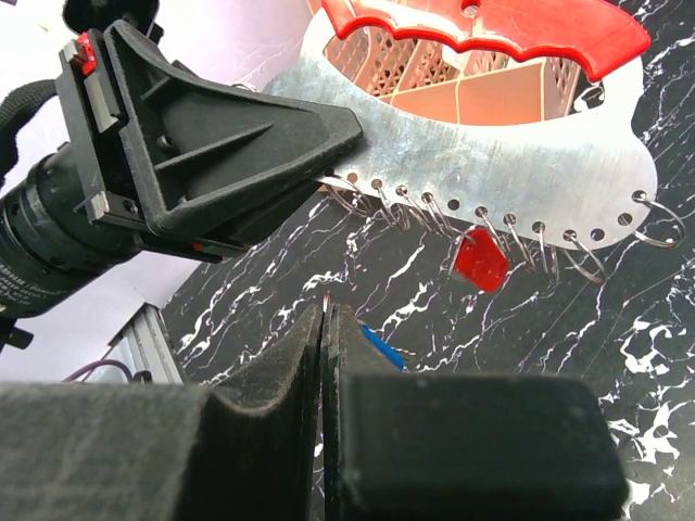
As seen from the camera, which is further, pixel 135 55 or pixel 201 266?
pixel 201 266

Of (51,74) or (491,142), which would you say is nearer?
(491,142)

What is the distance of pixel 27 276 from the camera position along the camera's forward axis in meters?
0.199

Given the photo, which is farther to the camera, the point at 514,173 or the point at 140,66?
the point at 140,66

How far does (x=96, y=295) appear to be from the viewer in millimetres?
673

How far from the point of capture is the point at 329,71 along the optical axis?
0.167 m

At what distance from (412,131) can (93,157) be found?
0.121 m

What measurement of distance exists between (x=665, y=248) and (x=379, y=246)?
0.269m

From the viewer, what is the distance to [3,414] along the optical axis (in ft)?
0.103

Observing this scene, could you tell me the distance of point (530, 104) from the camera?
42.0 centimetres

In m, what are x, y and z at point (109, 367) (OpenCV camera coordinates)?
(-0.391, 0.168, 0.693)

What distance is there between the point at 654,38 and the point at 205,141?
49.1 cm

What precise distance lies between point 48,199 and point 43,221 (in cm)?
1.0

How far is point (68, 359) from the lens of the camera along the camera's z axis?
0.691 metres

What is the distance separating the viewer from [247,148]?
6.56 inches

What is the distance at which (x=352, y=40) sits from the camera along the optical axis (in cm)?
64.3

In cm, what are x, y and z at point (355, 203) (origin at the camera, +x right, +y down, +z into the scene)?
(1.0, -8.0, 55.9)
